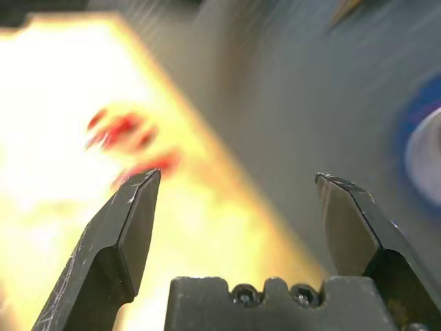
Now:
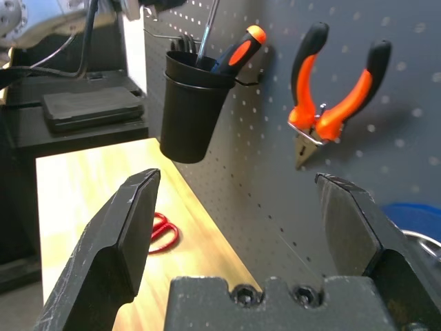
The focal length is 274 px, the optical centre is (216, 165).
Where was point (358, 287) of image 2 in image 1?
on the gripper
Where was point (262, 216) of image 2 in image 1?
[260, 109]
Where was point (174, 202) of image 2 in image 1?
[140, 105]
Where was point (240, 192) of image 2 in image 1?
[231, 83]
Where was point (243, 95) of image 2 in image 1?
out of view
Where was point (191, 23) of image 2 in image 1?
out of view
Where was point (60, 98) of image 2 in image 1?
out of view
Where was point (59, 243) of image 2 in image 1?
out of view
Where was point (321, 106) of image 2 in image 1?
out of view
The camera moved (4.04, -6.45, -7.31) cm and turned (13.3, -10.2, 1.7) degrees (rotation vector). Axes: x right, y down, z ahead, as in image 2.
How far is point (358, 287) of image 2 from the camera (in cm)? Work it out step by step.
Same point in image 1: it moves with the camera, so can't triangulate
Estimated depth ≈ 6.0 cm
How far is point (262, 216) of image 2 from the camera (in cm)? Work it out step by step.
Same point in image 1: (260, 109)
Lens distortion: small
Without the rotation = (260, 109) rotated by (-13.3, 10.2, -1.7) degrees = (310, 170)
Parallax in x = 310 - 262 = 48 px
Pixels from centre = 310 - 216 = 94 px
Depth = (focal length · move right - pixels from centre · move ahead) / parallax = (274 · 4.04 - 94 · (-7.31)) / 48 = (1106.96 - (-687.14)) / 48 = 1794.1 / 48 = 37.4 cm
